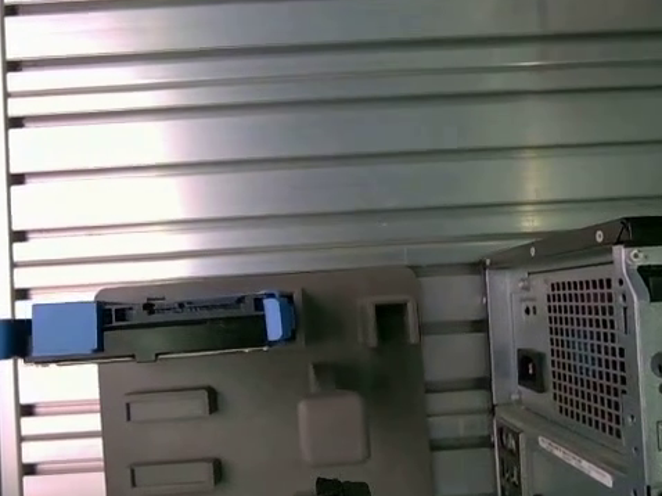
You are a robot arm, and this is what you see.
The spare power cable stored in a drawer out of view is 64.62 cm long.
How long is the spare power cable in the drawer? The spare power cable is 64.62 cm long.
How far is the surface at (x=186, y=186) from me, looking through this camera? ~37.8cm
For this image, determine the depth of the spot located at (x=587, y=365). ~27.0cm
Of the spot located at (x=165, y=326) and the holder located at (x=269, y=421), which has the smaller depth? The spot located at (x=165, y=326)
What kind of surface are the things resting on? A ridged, silvery metal surface
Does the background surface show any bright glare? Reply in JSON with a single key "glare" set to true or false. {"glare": true}
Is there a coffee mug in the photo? No, there is no coffee mug in the photo.
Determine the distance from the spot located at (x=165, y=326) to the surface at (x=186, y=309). ~1.1cm
